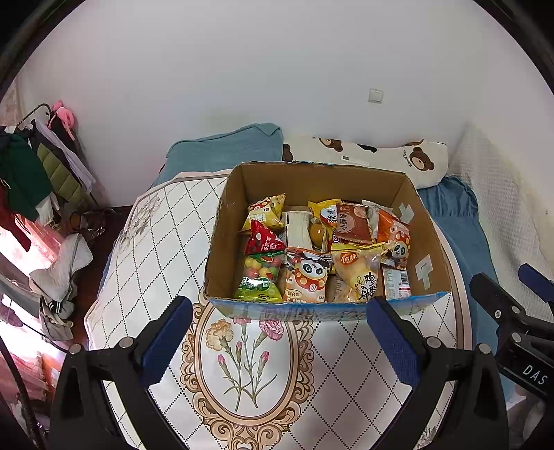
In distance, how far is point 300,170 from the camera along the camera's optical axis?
37.3 cm

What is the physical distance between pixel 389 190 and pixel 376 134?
0.911m

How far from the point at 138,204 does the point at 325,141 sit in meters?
0.990

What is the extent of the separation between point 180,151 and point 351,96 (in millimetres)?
1033

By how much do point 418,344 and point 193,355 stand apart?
0.323 metres

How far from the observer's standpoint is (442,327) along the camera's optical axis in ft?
0.918

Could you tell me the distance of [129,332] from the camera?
0.287m

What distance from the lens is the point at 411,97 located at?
828 mm

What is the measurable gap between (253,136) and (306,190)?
0.829m

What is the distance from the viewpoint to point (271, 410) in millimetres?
239

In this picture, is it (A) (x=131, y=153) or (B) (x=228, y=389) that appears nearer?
(B) (x=228, y=389)

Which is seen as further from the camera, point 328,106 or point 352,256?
point 328,106

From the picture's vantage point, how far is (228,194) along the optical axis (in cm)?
33.9

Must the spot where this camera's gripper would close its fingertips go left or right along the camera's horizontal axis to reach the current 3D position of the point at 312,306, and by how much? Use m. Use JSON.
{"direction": "right", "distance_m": 0.040}

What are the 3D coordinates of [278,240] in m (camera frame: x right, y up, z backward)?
(0.004, -0.009, -0.340)

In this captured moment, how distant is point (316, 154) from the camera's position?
1061 mm

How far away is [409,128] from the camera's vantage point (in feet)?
3.206

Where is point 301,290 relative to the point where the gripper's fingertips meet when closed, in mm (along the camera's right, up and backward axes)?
(38, -49, -180)

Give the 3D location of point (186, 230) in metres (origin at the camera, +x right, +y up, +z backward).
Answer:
(-0.184, 0.008, -0.411)

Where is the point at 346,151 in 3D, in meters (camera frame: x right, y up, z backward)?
(0.389, 0.463, -1.077)

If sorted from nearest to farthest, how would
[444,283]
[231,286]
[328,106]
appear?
[444,283]
[231,286]
[328,106]

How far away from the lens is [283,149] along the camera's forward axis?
42.24 inches

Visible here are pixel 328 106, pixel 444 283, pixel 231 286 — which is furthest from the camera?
pixel 328 106

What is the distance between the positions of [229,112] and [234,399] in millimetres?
1239

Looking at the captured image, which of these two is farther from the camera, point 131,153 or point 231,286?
point 131,153

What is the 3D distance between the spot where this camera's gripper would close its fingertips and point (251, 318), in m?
0.203

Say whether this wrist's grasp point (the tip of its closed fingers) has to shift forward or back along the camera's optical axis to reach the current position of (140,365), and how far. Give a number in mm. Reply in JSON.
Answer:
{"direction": "back", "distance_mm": 80}
